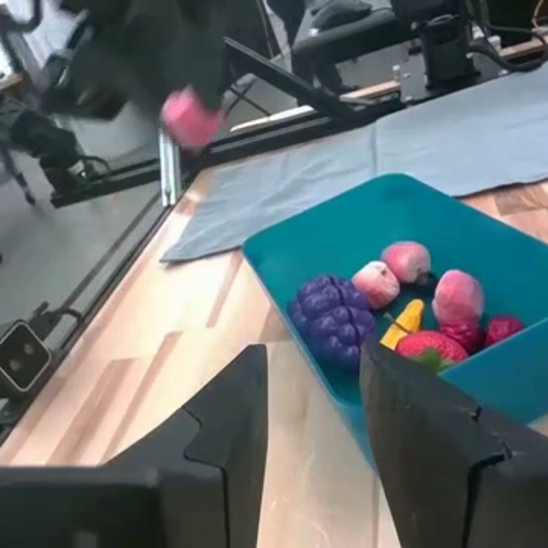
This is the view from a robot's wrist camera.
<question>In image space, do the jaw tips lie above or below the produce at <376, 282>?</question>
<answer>Below</answer>
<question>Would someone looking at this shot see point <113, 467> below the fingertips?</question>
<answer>Yes</answer>
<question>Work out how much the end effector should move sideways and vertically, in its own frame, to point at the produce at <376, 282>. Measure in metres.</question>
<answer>Right: 0.059 m, then down: 0.059 m</answer>
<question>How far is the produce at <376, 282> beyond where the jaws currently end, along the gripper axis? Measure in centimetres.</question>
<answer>19.9 cm</answer>
